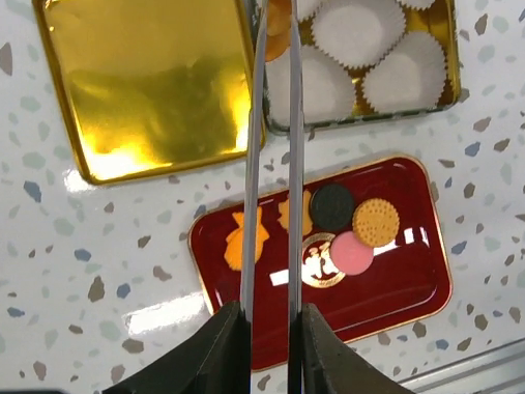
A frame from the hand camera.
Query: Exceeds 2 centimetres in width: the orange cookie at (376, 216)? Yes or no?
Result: yes
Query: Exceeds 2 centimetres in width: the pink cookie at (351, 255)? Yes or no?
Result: yes
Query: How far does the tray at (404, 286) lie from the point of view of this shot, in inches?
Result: approx. 16.7 inches
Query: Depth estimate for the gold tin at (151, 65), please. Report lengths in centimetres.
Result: approx. 36.8 centimetres
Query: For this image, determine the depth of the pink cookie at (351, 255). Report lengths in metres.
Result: approx. 0.404 metres
